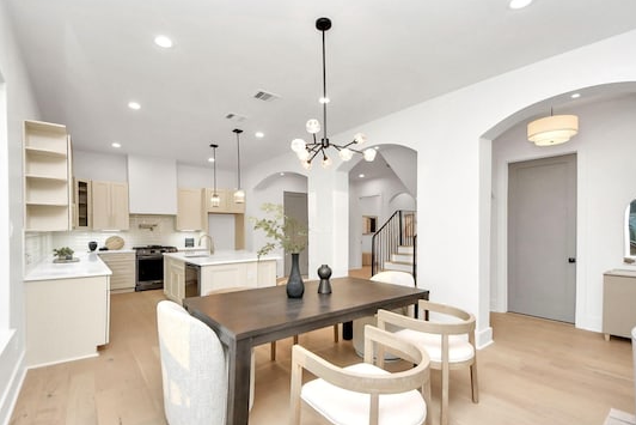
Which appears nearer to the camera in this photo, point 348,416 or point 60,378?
point 348,416

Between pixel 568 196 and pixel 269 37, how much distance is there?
14.1ft

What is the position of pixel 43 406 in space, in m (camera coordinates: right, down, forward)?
(-1.97, 1.39, 2.13)

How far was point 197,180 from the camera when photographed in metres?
7.56

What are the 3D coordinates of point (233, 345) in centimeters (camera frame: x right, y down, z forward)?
(-46, 72, 166)

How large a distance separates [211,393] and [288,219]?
4.17ft

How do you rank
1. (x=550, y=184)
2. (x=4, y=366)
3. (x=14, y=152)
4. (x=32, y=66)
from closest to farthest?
(x=4, y=366) < (x=14, y=152) < (x=32, y=66) < (x=550, y=184)

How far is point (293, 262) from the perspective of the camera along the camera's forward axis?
2.43 meters

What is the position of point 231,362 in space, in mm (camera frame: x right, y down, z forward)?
(-476, 817, 1670)

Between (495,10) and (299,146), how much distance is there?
167 centimetres

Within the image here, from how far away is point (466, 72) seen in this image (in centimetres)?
321

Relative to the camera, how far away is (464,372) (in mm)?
2788

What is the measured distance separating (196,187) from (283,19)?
5.90 m

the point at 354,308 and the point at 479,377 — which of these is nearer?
the point at 354,308

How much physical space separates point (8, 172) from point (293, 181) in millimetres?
6337

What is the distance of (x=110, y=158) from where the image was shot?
255 inches

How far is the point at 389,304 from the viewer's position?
2.49 m

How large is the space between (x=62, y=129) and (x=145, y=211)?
3818mm

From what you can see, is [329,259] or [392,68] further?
[329,259]

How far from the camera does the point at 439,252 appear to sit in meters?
3.71

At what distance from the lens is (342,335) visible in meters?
3.63

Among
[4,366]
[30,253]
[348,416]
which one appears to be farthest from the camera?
[30,253]

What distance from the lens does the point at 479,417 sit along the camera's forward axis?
7.01 feet
